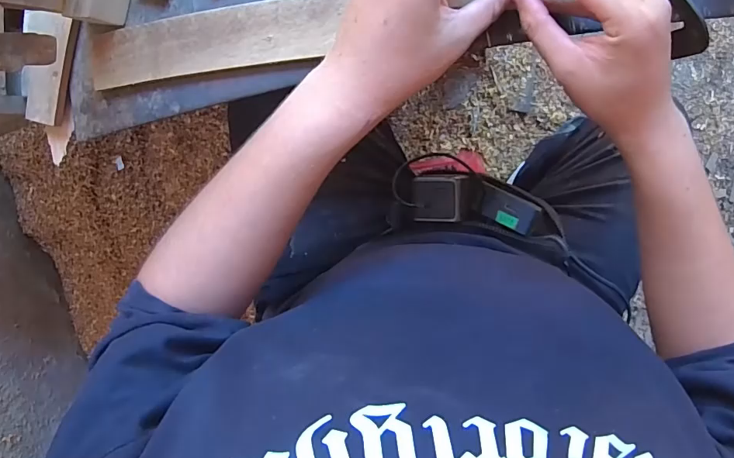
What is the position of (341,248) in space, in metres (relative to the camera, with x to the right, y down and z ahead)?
(-0.026, 0.020, 0.494)

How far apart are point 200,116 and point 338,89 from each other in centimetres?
84.8

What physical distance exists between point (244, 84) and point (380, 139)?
0.709 feet

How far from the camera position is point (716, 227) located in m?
0.273

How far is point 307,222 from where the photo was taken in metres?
0.504

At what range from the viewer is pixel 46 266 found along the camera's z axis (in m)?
1.125

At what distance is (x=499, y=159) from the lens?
104.3 centimetres

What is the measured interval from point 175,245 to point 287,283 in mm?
202

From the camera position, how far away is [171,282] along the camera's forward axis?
0.311 meters

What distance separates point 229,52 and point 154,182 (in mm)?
872

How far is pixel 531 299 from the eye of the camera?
0.343 m

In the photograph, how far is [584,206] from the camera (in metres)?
0.555

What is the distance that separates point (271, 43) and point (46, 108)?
22.9 centimetres

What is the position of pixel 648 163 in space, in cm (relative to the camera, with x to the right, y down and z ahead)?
(17.9, -3.7, 26.5)

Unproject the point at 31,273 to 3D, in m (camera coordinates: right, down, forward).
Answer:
(-0.941, 0.159, 1.095)

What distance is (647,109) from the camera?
242 millimetres

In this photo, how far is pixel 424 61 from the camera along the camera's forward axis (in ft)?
0.841

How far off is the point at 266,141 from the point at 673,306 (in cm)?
31.6
